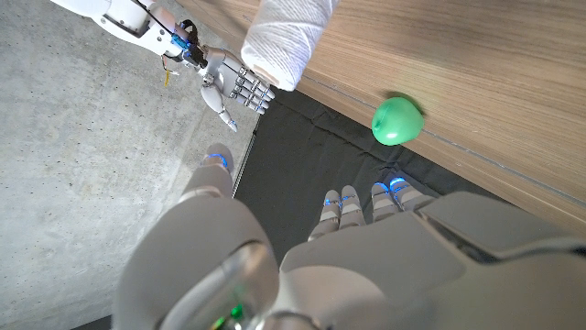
[request] Please tell me the depth of the ball at (398, 121) as seen from the camera.
a. 0.31 m
b. 0.65 m
c. 0.07 m
d. 0.15 m
[reply] a
[request] Quick one: the surface at (57, 314) nearer the lens than the surface at (214, 90)?
a. No
b. Yes
[reply] a
[request] quick check: the surface at (252, 178) or the surface at (307, 156) closer to cam?
a. the surface at (307, 156)
b. the surface at (252, 178)
[reply] a
[request] depth of the surface at (262, 207)
a. 2.23 m
b. 4.16 m
c. 1.19 m
d. 7.76 m
[reply] c
[request] How far is the surface at (194, 152) from me, looking through this camera?
a. 1.06 m
b. 0.57 m
[reply] a
[request] What's the z-distance of the surface at (97, 206) from the camera?
a. 0.87 m
b. 0.45 m
c. 1.68 m
[reply] a
[request] What's the straight distance from the surface at (262, 207) over to the ball at (398, 121)?
a. 0.98 m
b. 1.44 m
[reply] a
